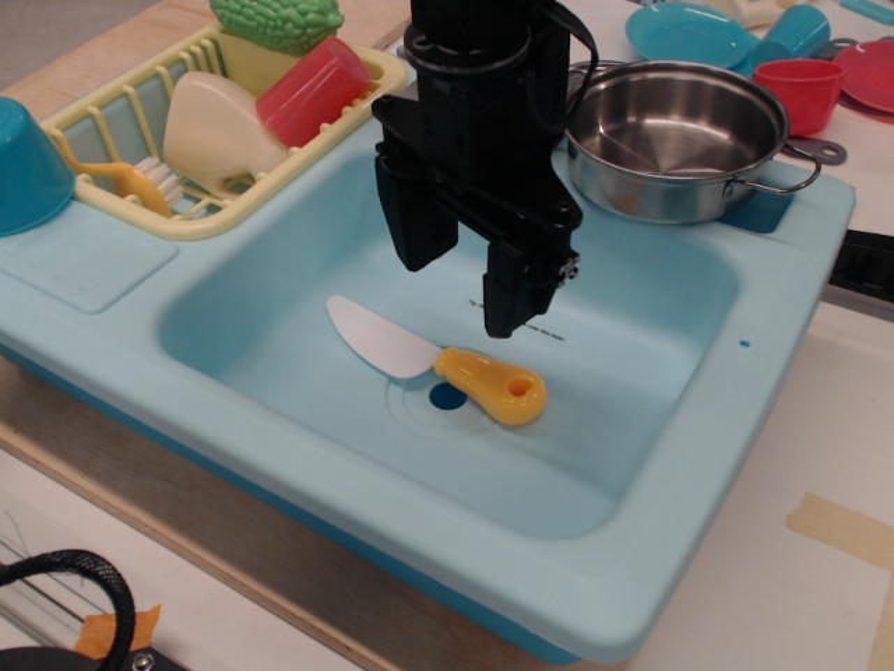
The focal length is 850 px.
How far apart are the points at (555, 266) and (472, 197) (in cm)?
4.6
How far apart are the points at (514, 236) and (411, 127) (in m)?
0.060
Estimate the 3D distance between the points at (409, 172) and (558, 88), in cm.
6.6
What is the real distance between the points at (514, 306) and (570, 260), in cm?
2.9
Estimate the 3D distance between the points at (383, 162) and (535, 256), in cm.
7.5
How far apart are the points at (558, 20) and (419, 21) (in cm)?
4.9
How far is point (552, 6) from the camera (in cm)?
25.7
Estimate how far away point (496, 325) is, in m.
0.318
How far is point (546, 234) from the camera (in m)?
0.288
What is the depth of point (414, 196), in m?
0.331
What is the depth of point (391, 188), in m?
0.325
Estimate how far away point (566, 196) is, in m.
0.281
